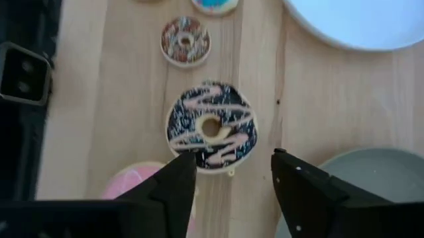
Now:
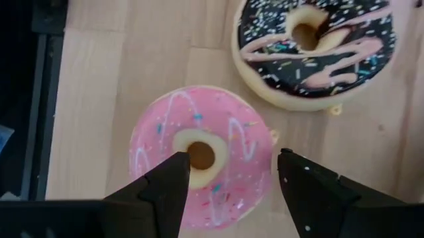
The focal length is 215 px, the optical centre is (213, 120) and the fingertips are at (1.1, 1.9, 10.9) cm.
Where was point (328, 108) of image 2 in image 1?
[227, 171]
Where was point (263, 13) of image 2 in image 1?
[180, 120]
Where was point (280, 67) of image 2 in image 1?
[193, 152]
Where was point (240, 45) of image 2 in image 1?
[169, 138]
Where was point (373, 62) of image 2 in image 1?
[244, 147]
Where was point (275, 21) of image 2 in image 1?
[188, 124]
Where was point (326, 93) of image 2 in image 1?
[220, 166]
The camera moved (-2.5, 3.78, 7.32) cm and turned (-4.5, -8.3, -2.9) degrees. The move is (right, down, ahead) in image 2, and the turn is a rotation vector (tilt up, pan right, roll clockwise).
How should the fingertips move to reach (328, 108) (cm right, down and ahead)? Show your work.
In image 1: (227, 171)
Lens distortion: small
Corrected for the turn = (227, 171) rotated by (4.5, 8.3, 2.9) degrees = (256, 156)
Parallax in x = 256 - 328 = -72 px
Pixels from centre = 256 - 213 = 43 px
Depth = (focal length * move right - pixels from centre * move ahead) / parallax = (215 * (-2.5) - 43 * 7.32) / (-72) = (-537.5 - 314.76) / (-72) = -852.26 / (-72) = 11.8 cm
Right of the camera = (x - centre x) * depth / focal length = (328 - 213) * 11.8 / 215 = 6.3 cm
Down from the camera = (y - centre y) * depth / focal length = (108 - 120) * 11.8 / 215 = -0.7 cm
From the fingertips = (right, down, depth) - fingertips = (6.3, -0.7, 11.8) - (1.1, 1.9, 10.9) = (5.2, -2.6, 0.9) cm
Between the fingers? no
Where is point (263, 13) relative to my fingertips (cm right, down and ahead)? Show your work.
In image 1: (180, 120)
Lens distortion: small
Corrected for the turn = (180, 120) rotated by (4.5, 8.3, 2.9) degrees = (212, 102)
Parallax in y = 102 - 13 = 89 px
Pixels from centre = 102 - 120 = -18 px
Depth = (focal length * move down - pixels from centre * move ahead) / parallax = (215 * 3.78 - (-18) * 7.32) / 89 = (812.7 - (-131.76)) / 89 = 944.46 / 89 = 10.6 cm
Right of the camera = (x - centre x) * depth / focal length = (263 - 213) * 10.6 / 215 = 2.5 cm
Down from the camera = (y - centre y) * depth / focal length = (13 - 120) * 10.6 / 215 = -5.3 cm
From the fingertips = (right, down, depth) - fingertips = (2.5, -5.3, 10.6) - (1.1, 1.9, 10.9) = (1.4, -7.2, -0.3) cm
Between the fingers? no
